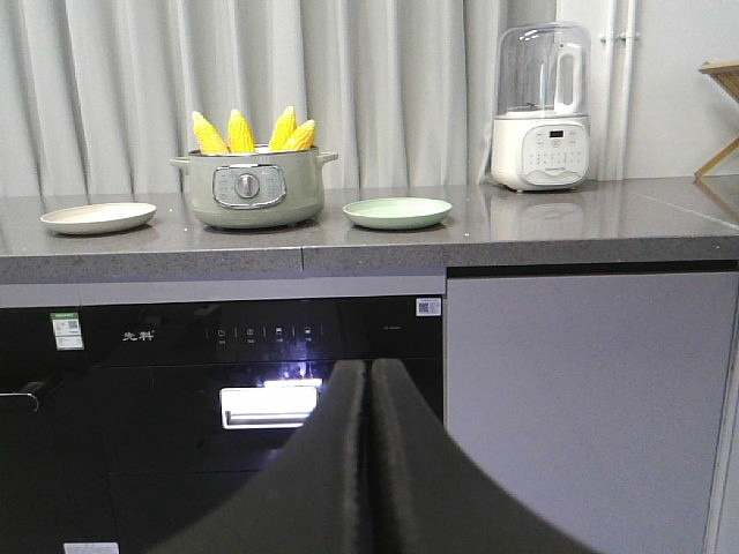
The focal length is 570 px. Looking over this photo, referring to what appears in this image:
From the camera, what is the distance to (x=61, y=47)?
1.443m

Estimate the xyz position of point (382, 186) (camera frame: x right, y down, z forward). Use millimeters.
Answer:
(35, -193, 1522)

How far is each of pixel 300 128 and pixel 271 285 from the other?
1.141ft

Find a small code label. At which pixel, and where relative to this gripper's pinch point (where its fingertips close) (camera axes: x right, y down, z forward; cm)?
[427, 307], offset (9.5, 5.0, 81.5)

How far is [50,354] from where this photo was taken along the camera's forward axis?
0.959m

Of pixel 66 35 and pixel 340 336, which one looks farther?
pixel 66 35

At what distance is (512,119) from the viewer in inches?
51.23

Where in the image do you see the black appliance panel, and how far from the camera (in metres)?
(381, 329), 0.947 metres

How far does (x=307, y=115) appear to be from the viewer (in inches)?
57.69

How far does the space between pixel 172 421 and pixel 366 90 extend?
918 millimetres

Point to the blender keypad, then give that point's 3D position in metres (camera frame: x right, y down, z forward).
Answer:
[553, 143], at (0.407, -0.256, 1.274)

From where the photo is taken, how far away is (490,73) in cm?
144.0

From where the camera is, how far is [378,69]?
1.443 meters

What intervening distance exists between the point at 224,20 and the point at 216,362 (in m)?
0.884

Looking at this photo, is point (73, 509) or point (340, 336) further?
point (73, 509)

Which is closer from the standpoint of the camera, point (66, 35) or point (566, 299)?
point (566, 299)

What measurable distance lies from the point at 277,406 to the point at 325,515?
96.0 cm

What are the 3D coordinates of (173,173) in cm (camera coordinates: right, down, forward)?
(-52.0, -22.7, 152.7)

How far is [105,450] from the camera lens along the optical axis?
100.6 centimetres

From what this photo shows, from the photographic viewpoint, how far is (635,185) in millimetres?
1377
